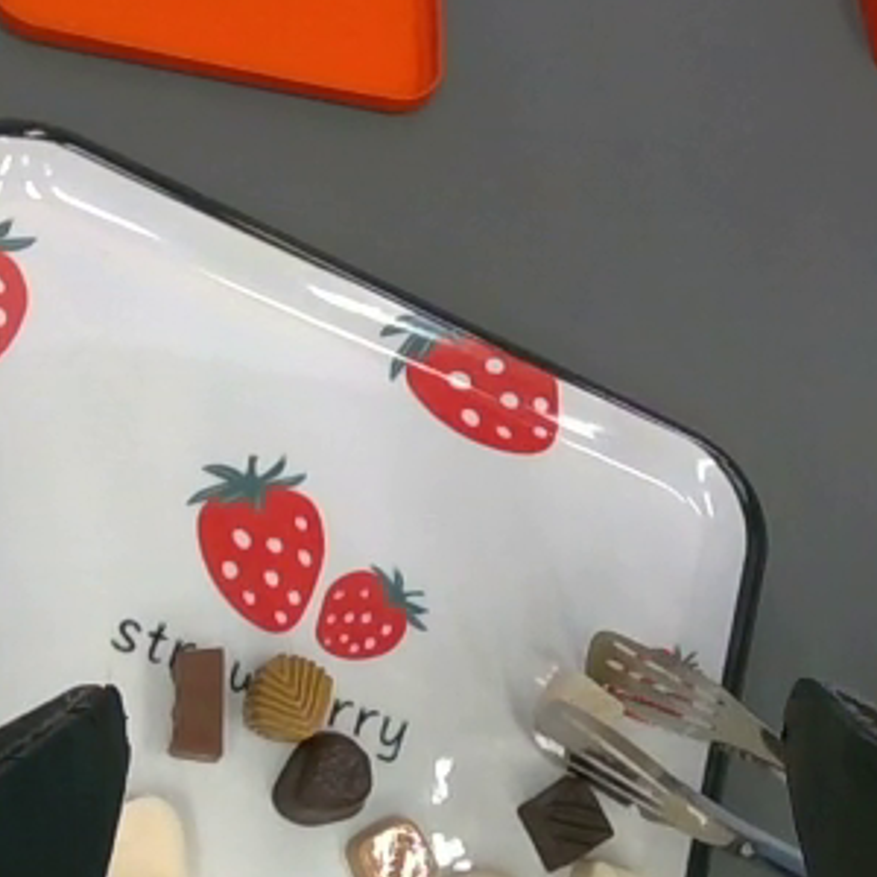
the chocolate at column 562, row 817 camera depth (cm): 41.5
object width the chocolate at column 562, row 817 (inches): 1.0
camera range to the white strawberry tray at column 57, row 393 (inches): 15.6
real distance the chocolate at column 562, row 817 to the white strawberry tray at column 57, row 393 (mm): 234
